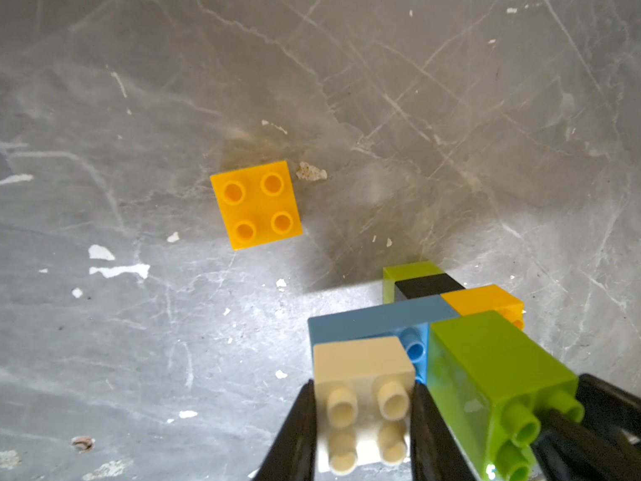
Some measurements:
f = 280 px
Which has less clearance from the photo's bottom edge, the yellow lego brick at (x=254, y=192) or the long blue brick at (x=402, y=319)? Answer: The long blue brick
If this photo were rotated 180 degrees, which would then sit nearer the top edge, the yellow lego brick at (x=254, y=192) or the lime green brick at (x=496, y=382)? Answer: The lime green brick
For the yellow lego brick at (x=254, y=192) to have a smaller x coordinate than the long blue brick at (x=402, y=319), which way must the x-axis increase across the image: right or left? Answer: Right
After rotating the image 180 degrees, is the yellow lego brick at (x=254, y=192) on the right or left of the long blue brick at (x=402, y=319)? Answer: Right
